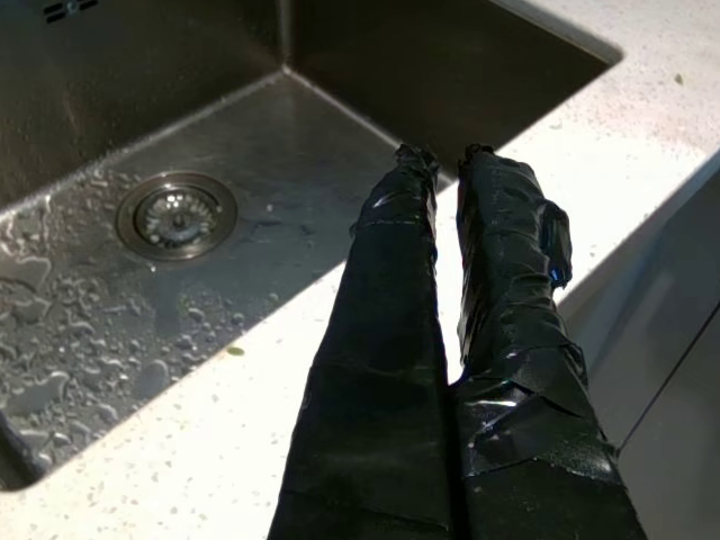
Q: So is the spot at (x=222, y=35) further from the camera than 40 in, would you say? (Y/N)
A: N
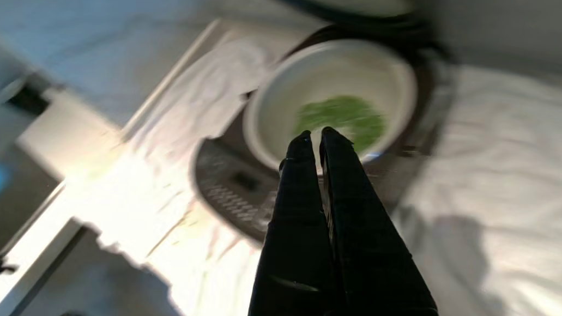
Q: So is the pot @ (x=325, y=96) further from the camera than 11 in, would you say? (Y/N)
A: Y
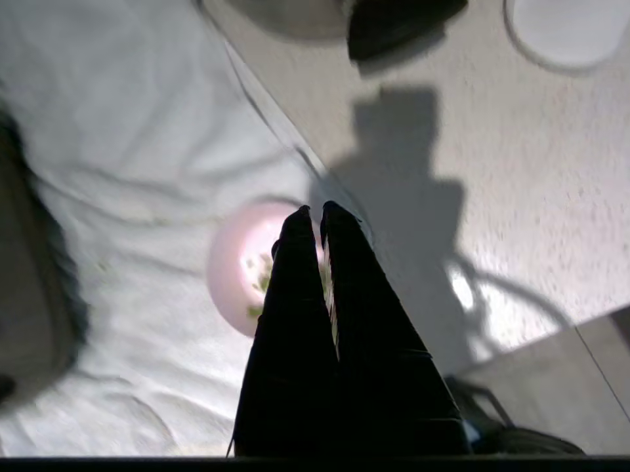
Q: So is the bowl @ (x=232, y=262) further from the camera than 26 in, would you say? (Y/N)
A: N
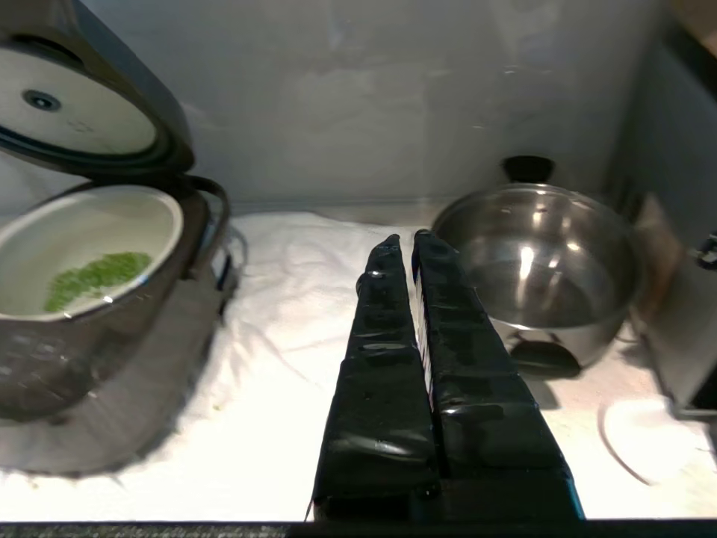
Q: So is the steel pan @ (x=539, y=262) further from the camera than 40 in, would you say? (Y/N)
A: N
